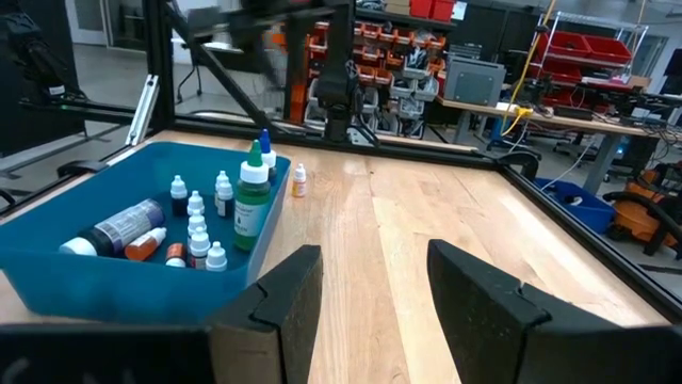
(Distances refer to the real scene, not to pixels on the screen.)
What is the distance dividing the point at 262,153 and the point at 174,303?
173 mm

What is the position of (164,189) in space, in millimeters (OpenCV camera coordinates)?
(-237, -6, 455)

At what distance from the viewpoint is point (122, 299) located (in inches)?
9.51

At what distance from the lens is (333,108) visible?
2.298 feet

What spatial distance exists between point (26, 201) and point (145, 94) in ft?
1.037

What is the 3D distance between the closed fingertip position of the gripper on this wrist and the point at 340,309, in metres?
0.220

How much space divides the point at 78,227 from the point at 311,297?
13.41 inches

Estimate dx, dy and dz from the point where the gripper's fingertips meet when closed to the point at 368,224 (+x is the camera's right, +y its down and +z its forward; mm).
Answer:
(23, 22, 355)

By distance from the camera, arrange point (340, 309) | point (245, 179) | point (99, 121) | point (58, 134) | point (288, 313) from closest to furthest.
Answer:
point (288, 313) → point (340, 309) → point (245, 179) → point (99, 121) → point (58, 134)

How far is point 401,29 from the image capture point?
2114mm

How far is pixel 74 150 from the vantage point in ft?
8.635

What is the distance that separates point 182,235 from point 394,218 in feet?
0.899

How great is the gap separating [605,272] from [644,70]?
557.7 cm

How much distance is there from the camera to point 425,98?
7.260 feet

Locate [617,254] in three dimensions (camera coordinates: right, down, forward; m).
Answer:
(0.360, 0.079, 0.450)

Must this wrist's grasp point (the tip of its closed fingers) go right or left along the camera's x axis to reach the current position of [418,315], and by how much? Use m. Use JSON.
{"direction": "right", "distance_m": 0.059}

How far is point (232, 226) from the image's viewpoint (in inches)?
16.07

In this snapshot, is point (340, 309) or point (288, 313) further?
point (340, 309)

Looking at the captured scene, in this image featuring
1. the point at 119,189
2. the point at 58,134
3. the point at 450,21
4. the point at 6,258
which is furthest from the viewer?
the point at 58,134

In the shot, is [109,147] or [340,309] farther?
[109,147]

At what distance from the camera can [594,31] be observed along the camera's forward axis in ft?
12.069

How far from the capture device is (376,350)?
0.276m

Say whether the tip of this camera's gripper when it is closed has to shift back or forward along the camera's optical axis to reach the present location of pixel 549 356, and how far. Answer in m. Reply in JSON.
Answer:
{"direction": "back", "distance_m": 0.055}

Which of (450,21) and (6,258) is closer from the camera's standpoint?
(6,258)

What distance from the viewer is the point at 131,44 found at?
15.791ft

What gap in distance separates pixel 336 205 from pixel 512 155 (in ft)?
1.479

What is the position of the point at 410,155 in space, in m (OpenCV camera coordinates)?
(0.144, -0.083, 0.739)
